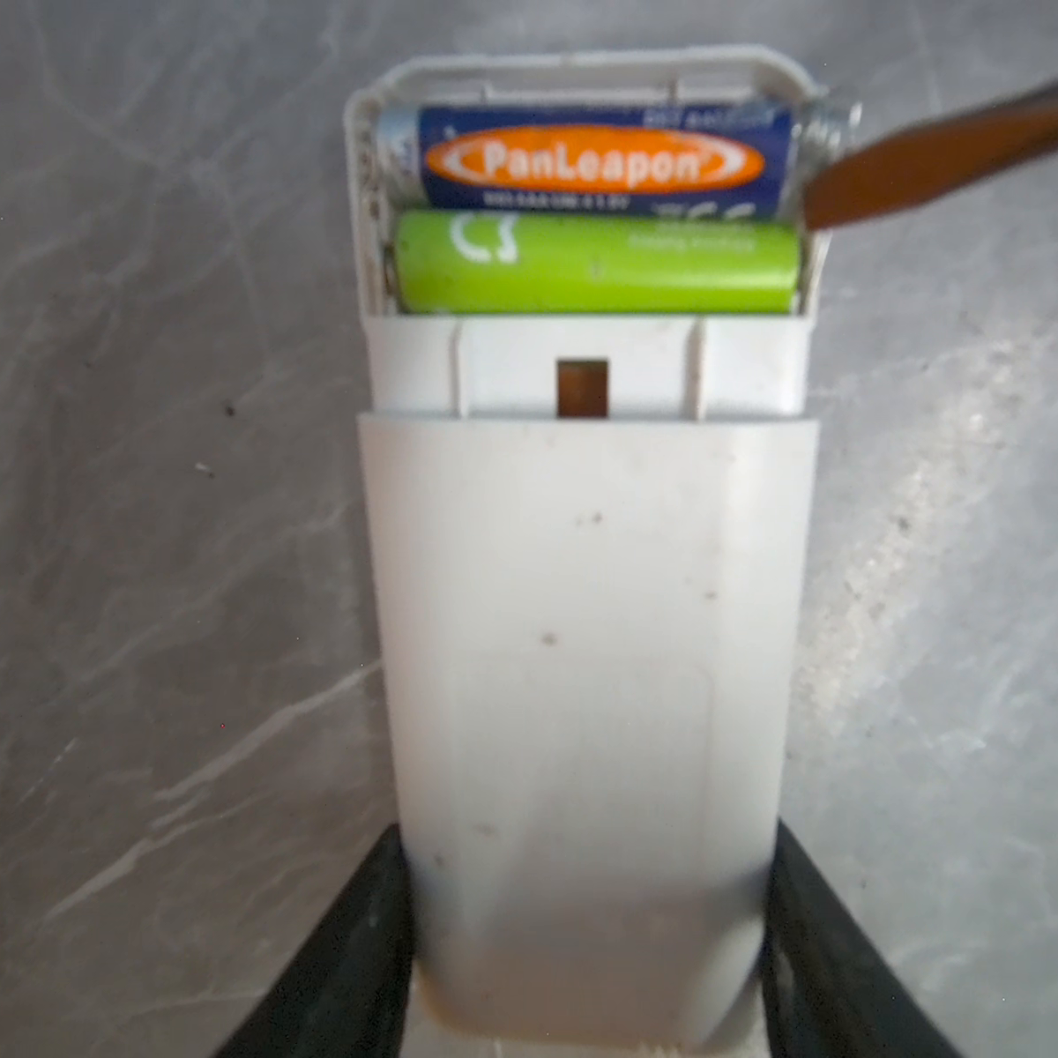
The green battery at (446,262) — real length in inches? I'd put the green battery at (446,262) at 1.8 inches.
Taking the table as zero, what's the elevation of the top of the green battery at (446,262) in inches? It reaches 0.6 inches.
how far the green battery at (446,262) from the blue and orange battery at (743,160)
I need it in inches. ~1.3 inches
